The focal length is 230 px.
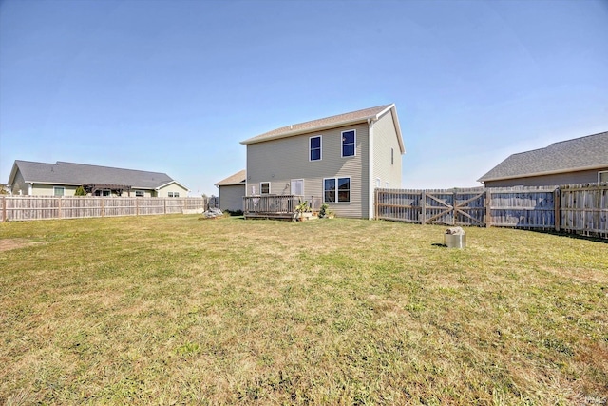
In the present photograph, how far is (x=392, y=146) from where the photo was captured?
1681cm

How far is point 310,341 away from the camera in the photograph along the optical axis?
7.17 ft

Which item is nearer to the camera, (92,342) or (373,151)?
(92,342)

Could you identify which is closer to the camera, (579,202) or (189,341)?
(189,341)

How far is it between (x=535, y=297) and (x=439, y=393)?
2.53 meters

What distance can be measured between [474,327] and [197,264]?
4.50m

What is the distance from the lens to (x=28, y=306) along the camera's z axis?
116 inches

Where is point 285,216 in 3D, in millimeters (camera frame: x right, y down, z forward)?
(-972, 698, 12219)

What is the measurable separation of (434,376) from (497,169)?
22984 mm

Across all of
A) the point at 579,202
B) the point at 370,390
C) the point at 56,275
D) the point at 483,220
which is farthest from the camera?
the point at 483,220

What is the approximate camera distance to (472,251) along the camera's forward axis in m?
5.41

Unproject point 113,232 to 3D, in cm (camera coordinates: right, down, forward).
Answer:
(-764, 118, 934)

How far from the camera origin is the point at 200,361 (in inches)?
76.9

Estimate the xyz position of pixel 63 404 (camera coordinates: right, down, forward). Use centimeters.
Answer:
(-160, 134, 155)

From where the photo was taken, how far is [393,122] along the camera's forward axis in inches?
653

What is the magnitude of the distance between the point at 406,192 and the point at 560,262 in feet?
24.2

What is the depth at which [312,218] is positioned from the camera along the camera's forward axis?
42.2 ft

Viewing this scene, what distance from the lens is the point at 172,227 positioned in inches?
417

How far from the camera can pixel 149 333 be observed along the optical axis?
2.36m

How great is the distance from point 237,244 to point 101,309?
3.67 meters

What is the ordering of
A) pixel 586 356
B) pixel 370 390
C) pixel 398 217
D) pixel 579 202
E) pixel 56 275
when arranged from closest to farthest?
pixel 370 390, pixel 586 356, pixel 56 275, pixel 579 202, pixel 398 217

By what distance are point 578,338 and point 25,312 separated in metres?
5.98
